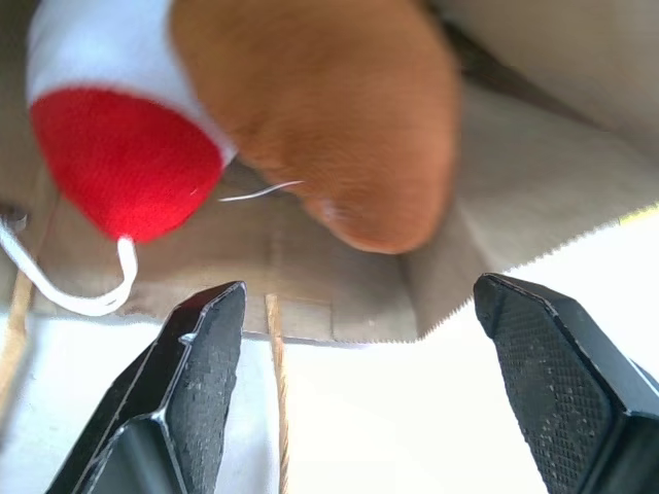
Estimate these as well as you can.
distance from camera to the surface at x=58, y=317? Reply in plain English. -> Approximately 11.3 cm.
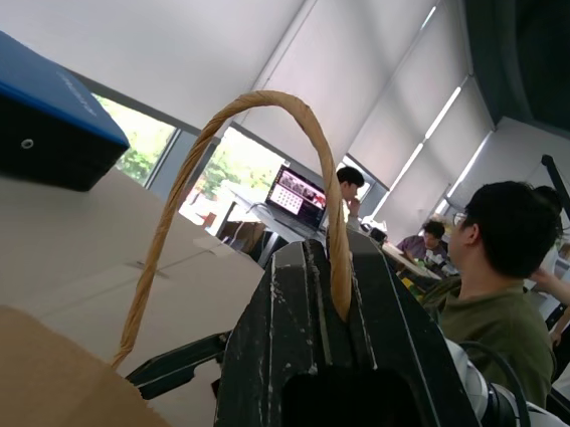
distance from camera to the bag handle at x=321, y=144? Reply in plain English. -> Approximately 8.2 cm.
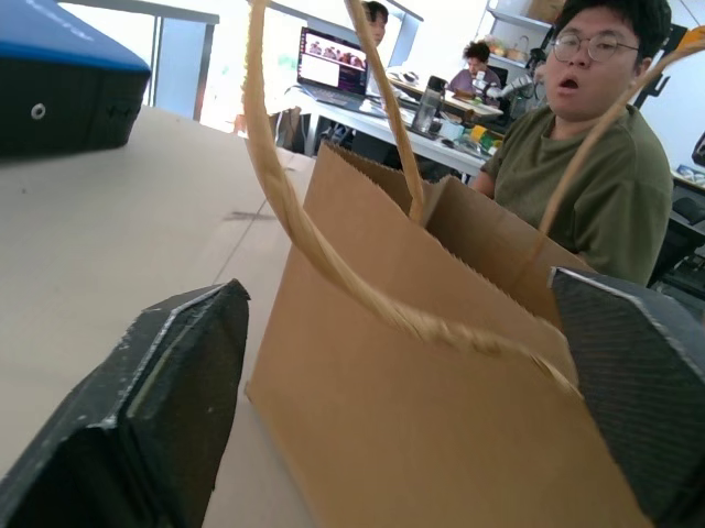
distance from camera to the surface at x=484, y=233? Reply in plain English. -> Approximately 27.2 cm.
